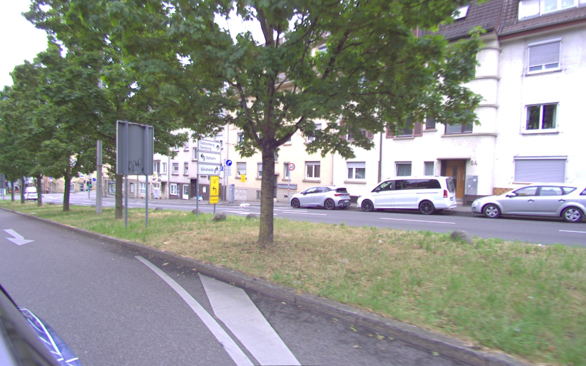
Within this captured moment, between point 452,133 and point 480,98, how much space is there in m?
12.7

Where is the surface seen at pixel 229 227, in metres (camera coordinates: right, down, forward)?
(-1.90, 1.42, 9.72)

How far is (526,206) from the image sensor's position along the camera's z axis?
1246 centimetres

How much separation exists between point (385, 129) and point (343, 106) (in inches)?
155

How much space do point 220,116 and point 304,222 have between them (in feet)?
15.7

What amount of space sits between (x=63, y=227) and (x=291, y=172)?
55.4 feet

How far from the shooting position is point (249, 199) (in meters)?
29.3

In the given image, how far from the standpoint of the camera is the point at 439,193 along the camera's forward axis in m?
14.8

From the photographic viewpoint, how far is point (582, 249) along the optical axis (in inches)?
242

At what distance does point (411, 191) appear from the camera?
15621mm

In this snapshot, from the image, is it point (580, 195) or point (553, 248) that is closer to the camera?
point (553, 248)

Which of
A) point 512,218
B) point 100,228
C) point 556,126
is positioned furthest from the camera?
point 556,126

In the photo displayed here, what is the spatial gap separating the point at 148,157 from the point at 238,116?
4.15 metres

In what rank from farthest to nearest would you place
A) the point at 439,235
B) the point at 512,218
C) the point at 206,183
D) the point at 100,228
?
1. the point at 206,183
2. the point at 512,218
3. the point at 100,228
4. the point at 439,235

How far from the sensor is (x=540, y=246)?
6.15 meters

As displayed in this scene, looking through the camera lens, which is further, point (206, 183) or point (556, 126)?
point (206, 183)

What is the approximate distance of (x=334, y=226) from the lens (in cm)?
999

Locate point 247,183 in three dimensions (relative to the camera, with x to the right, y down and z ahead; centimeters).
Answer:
(-397, 10, 2959)

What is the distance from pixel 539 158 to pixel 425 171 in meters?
5.45

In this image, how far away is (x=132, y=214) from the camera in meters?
14.8

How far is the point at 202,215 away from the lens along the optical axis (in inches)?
537

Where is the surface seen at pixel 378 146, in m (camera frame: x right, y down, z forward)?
(2.08, -0.80, 7.10)

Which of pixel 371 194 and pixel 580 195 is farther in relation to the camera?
pixel 371 194
